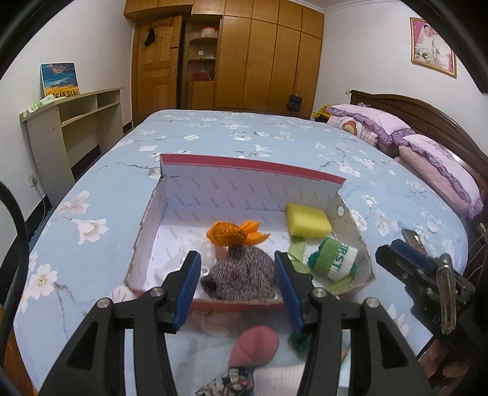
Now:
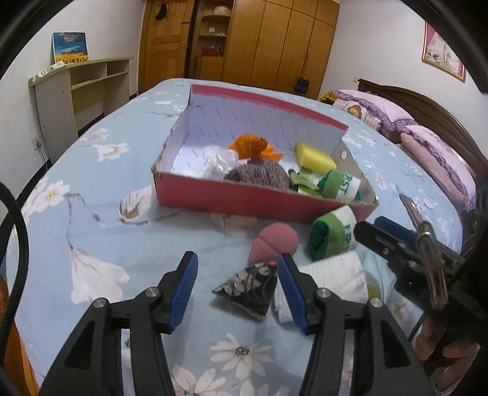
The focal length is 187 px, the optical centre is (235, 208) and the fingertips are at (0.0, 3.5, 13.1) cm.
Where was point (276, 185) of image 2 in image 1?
[256, 288]
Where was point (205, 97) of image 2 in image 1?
[178, 166]
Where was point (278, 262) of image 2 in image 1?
[250, 382]
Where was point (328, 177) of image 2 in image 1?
[320, 251]
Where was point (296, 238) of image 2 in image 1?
[276, 343]
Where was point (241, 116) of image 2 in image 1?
[221, 183]
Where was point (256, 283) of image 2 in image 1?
[231, 393]
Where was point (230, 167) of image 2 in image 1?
[206, 270]
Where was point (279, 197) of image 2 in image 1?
[258, 306]
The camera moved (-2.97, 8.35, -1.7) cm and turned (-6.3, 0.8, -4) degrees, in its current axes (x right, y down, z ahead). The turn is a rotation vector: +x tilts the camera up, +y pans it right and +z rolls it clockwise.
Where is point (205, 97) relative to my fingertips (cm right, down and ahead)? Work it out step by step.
Match in image 1: (178, 166)
Lens distortion: too large to triangulate
Depth ≈ 24.7 cm
Right of the camera ≈ -4.6 cm
Down from the camera ≈ -17.0 cm
Offset = (right, down, depth) − fingertips = (-4.6, -17.0, 24.7) − (0.0, 3.5, 13.1) = (-4.6, -20.5, 11.6) cm
Between the fingers? no
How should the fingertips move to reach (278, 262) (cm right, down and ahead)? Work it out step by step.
Match in image 1: (250, 382)
Lens distortion: too large to triangulate
Depth ≈ 11.6 cm
Right of the camera ≈ 2.8 cm
Down from the camera ≈ 3.5 cm
Offset = (right, down, depth) − fingertips = (2.8, 3.5, 11.6) − (0.0, 3.5, 13.1) = (2.8, 0.0, -1.5) cm
Between the fingers? maybe
